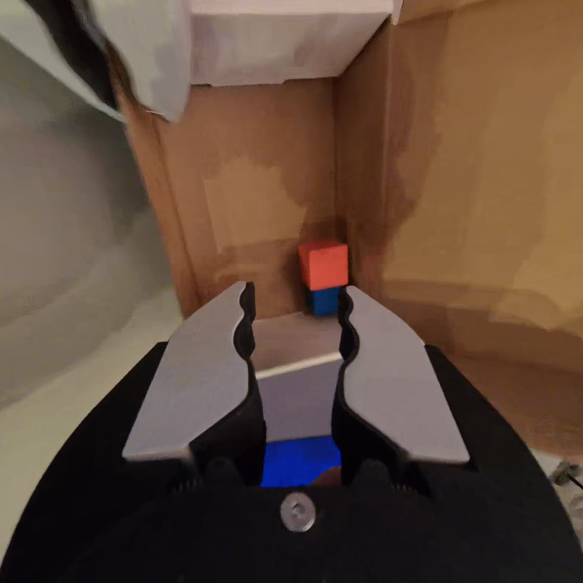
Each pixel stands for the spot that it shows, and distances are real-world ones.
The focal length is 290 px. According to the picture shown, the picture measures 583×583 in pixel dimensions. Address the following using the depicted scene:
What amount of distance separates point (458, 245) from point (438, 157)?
3.9 centimetres

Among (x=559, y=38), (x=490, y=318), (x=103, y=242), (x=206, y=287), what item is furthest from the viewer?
(x=206, y=287)

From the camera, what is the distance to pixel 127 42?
0.093 m

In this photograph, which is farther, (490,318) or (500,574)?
(490,318)

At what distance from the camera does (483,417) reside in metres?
0.067

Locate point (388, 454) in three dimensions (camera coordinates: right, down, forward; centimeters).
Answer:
(2.1, 3.6, 6.1)

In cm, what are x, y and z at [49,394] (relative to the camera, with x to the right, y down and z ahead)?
(-15.6, 6.7, 18.9)

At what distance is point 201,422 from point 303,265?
13.7 centimetres

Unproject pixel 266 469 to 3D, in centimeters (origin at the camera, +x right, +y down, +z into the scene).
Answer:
(-2.0, 14.6, 23.0)

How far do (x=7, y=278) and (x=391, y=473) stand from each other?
0.206 m

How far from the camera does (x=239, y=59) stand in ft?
0.447

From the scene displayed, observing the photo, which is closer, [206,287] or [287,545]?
[287,545]

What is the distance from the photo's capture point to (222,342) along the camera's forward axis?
0.090 metres

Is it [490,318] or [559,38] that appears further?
[490,318]

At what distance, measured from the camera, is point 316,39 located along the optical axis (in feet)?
0.423

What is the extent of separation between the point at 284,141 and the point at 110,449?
6.67 inches

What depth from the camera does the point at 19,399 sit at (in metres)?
0.185

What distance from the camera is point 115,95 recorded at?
119 mm

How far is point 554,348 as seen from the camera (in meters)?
0.127

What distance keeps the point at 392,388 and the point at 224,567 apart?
52 millimetres

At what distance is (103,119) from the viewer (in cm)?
15.1

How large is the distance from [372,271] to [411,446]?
11.2cm

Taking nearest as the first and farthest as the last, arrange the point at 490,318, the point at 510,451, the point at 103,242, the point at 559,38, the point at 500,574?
the point at 500,574 < the point at 510,451 < the point at 559,38 < the point at 490,318 < the point at 103,242
